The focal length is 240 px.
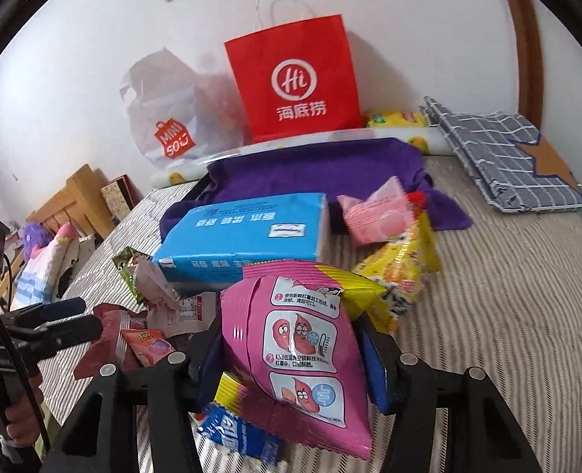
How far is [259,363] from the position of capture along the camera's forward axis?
0.260 feet

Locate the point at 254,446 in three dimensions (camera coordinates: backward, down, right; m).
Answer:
(-0.102, 0.121, -0.021)

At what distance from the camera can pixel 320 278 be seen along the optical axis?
106 millimetres

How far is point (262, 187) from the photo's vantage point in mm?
385

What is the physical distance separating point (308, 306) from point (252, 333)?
24 mm

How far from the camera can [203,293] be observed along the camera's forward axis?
0.20 meters

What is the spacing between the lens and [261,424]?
0.244 feet

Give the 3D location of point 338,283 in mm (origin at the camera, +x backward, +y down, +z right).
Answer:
(-104, 20, 21)

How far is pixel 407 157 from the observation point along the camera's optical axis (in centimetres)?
30.3

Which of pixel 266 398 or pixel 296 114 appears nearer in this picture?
pixel 266 398

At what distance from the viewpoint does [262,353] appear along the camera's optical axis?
3.18 inches

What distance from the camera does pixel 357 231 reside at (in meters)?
0.21

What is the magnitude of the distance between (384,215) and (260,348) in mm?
156

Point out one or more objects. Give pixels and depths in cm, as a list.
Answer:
- blue packet [240, 434]: 10.4 cm
- yellow snack bag [402, 256]: 14.9 cm
- pink sweet-potato snack bag [299, 343]: 8.1 cm
- blue tissue pack [245, 237]: 19.2 cm
- red paper bag [296, 74]: 38.2 cm

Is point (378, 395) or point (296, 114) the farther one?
point (296, 114)

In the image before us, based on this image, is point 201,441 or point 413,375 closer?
point 413,375

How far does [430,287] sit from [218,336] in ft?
0.57

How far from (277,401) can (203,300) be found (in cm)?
14.5
